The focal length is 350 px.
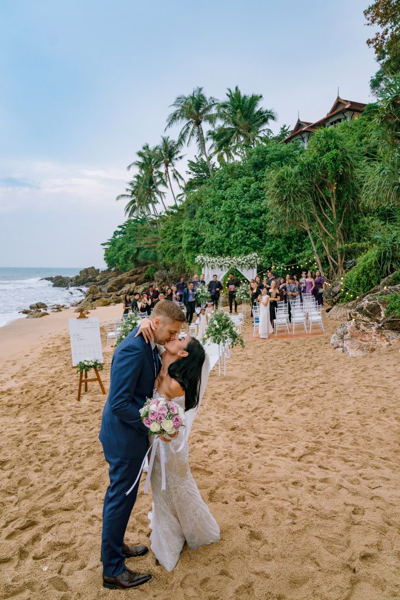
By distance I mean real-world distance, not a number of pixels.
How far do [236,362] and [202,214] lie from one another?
1655 cm

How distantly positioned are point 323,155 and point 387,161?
19.0ft

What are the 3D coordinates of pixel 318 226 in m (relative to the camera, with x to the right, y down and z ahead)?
(6.16, -3.83, 18.17)

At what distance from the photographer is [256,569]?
269 centimetres

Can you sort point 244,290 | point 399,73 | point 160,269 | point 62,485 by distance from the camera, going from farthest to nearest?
1. point 160,269
2. point 244,290
3. point 399,73
4. point 62,485

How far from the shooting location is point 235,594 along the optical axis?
97.7 inches

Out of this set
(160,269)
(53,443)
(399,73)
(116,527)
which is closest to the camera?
(116,527)

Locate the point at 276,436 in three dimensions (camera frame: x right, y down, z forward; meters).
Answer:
(1.06, 1.89, 4.82)

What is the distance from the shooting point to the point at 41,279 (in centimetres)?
6812

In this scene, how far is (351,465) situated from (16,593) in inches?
135

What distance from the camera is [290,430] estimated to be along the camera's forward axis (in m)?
4.97

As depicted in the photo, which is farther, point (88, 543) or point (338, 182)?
point (338, 182)

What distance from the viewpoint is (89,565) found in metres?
2.82

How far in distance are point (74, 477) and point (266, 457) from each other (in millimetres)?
2320

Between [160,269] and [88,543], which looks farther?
[160,269]

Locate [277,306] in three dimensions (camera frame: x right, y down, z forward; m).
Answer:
(2.75, 0.22, 12.30)

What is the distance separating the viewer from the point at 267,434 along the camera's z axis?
4918 mm

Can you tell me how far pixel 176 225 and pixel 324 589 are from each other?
27260mm

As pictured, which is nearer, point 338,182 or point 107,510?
point 107,510

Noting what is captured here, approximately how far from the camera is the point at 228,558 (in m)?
2.81

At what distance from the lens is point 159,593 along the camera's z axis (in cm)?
250

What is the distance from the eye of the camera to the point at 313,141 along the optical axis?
53.9 ft

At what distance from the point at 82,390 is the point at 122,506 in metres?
5.31
